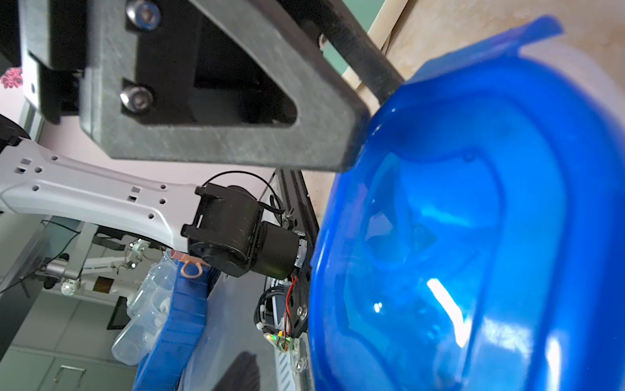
When you look at this picture and think about how far things are from the camera, which would you say is nearer, point (327, 161) or point (373, 13)? Reply in plain English. It looks like point (327, 161) is nearer.
Point (215, 369) or point (34, 271): which one is farther away from the camera? Reply in plain English. It's point (34, 271).
Which is nearer in depth, point (151, 134) or point (425, 12)? Reply in plain English. It looks like point (151, 134) is nearer.
Point (58, 1) — depth? Reply in plain English. About 93 mm from the camera.
Estimate the distance that separates point (327, 161) and point (58, 1). Reply in plain English. I get 84 mm.
How far from point (425, 12) is point (215, 369)? Reply in plain English. Looks like 641 mm.
